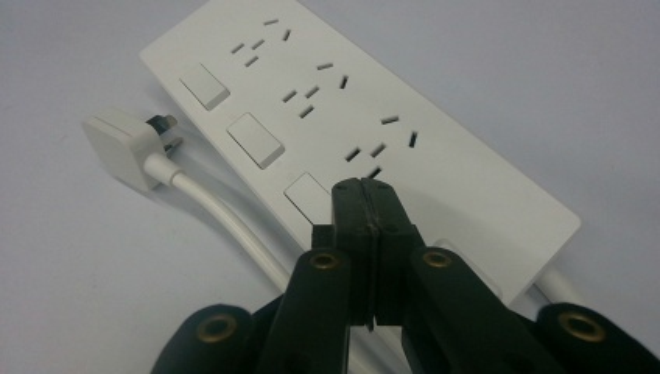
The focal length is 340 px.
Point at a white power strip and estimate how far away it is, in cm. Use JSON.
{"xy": [366, 133], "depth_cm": 14.7}
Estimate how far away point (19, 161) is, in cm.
20.3
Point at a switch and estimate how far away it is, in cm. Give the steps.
Pixel: (307, 194)
Opposite edges: (301, 213), (324, 189)
Span in the image = √((324 − 301)² + (213 − 189)²) = 33 px
True span ≈ 1.3 cm
Depth = focal length × true span / span in the image = 340 × 1.3 / 33 = 13.4 cm
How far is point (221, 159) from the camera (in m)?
0.184
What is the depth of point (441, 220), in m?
0.129
